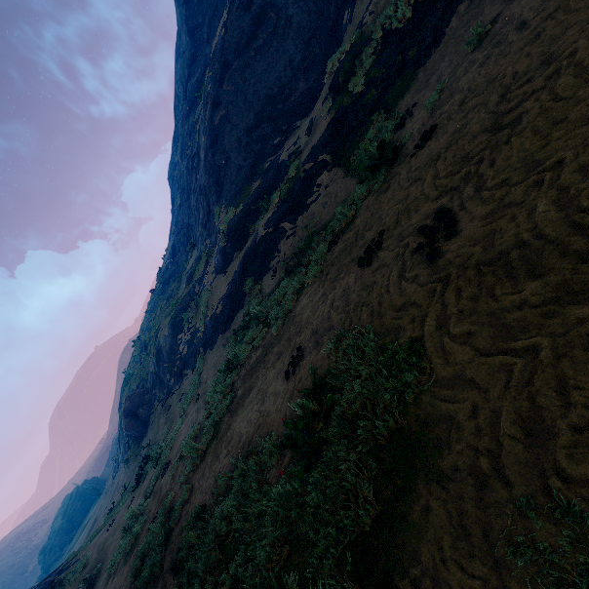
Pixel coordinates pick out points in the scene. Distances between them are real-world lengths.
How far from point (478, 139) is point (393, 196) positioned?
1.99 metres

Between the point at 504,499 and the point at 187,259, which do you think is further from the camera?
the point at 187,259

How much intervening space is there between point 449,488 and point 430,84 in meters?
9.76

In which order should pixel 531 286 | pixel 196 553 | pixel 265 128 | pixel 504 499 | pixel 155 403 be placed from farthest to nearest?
pixel 155 403 → pixel 265 128 → pixel 196 553 → pixel 531 286 → pixel 504 499

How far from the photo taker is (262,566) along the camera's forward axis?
3.41 metres

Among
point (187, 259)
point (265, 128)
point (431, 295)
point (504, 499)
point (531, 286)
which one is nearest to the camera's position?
point (504, 499)

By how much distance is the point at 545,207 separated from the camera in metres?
2.75

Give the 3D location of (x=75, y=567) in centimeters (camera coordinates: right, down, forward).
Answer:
(-1079, 1341, 1510)

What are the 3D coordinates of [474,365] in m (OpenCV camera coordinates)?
(1.45, 0.57, 2.50)

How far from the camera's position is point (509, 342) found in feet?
7.78

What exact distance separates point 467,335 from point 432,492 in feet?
4.32

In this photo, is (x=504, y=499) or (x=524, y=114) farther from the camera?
(x=524, y=114)

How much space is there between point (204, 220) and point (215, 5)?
64.7 ft

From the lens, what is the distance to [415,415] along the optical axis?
9.07 feet

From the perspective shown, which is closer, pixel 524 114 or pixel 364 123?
pixel 524 114

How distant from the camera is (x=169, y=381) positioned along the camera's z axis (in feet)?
75.9

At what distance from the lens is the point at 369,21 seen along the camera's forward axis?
12.2 meters

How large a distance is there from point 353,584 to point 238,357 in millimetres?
8749

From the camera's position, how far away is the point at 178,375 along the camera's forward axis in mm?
21777

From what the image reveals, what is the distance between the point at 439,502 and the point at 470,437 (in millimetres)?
500

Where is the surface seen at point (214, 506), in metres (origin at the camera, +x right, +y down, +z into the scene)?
(-1.37, 3.60, 5.22)

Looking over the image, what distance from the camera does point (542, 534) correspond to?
158 cm

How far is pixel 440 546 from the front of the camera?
1992mm
